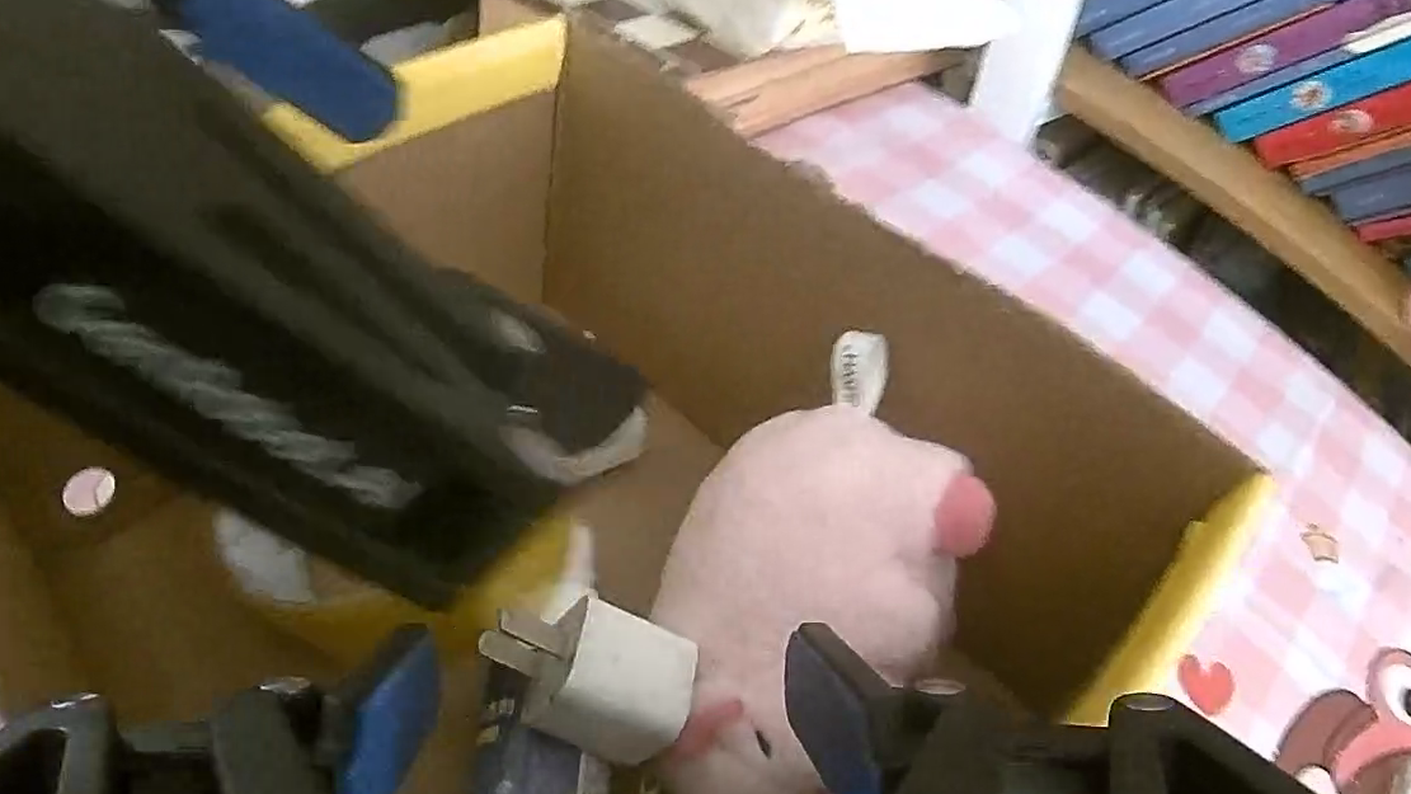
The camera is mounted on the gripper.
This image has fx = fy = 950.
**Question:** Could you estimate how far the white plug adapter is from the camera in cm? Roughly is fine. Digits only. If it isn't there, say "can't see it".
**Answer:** 19

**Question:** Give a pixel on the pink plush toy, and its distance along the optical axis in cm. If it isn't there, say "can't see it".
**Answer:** (824, 551), 21 centimetres

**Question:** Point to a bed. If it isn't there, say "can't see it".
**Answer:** can't see it

